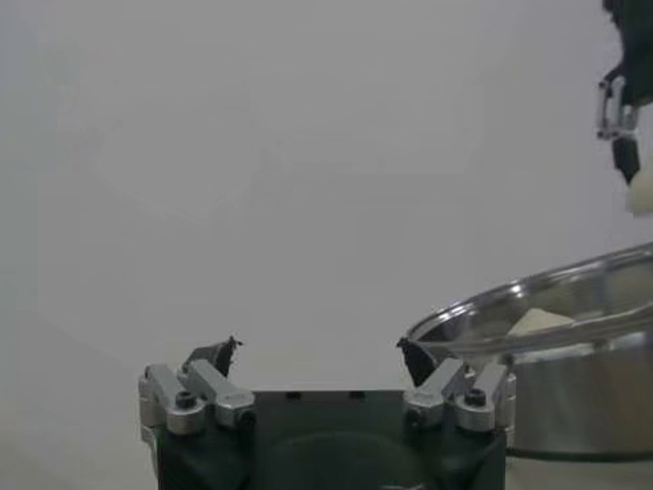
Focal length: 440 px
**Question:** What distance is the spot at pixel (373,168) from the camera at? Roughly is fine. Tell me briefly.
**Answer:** 592mm, roughly.

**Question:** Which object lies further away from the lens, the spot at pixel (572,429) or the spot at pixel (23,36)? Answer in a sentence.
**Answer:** That would be the spot at pixel (23,36).

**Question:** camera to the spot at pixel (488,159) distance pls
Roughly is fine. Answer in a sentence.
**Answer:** It's 599mm away.

